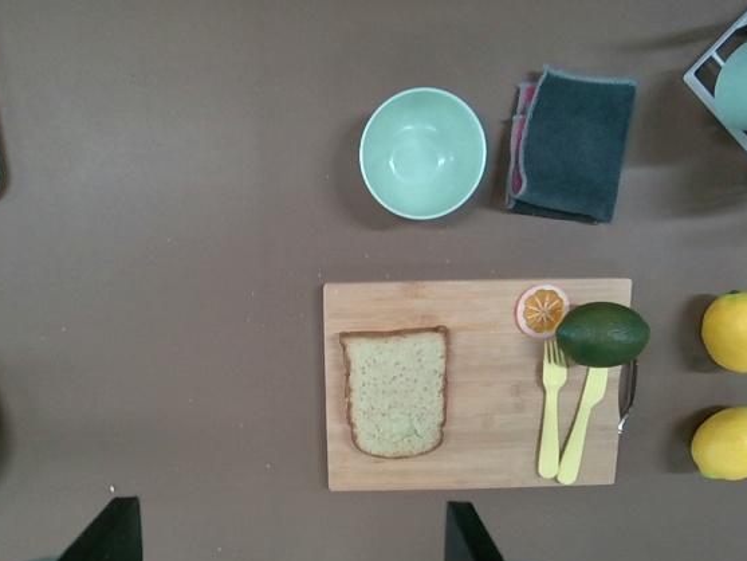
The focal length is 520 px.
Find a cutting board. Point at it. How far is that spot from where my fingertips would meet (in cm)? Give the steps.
Where the fingertips would meet: pixel (297, 513), depth ~ 16.4 cm
Cutting board: pixel (487, 450), depth ~ 58.5 cm
Forward = object depth - fingertip depth = 58.5 - 16.4 = 42.1 cm
Right of the fingertips ~ 18.6 cm
Down from the fingertips ~ 8.2 cm
Straight-line distance = sqrt(forward**2 + right**2 + down**2) = sqrt(42.1**2 + 18.6**2 + 8.2**2) = 46.8 cm
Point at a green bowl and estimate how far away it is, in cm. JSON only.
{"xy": [423, 153], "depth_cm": 52.6}
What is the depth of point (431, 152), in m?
0.52
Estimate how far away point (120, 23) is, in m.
0.52
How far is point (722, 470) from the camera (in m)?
0.55
